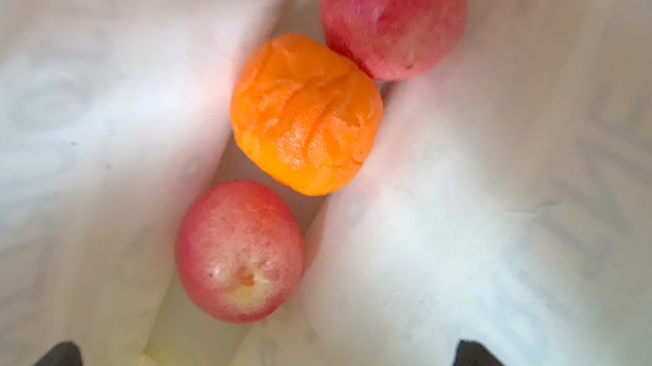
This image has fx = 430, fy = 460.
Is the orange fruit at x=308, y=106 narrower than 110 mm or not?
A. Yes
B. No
A
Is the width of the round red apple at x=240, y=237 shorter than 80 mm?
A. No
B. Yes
B
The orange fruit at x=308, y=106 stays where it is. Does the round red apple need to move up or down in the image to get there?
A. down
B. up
B
